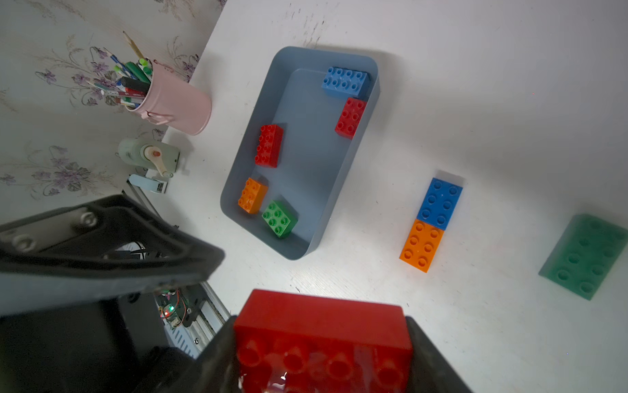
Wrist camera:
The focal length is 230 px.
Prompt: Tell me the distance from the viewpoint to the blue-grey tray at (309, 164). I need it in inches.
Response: 14in

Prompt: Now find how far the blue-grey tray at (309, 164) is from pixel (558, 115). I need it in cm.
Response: 29cm

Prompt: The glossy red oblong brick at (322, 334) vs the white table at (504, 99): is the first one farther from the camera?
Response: Nope

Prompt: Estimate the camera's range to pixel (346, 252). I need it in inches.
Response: 12in

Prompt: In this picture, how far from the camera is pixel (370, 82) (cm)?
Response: 33cm

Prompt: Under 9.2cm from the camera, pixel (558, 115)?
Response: Nope

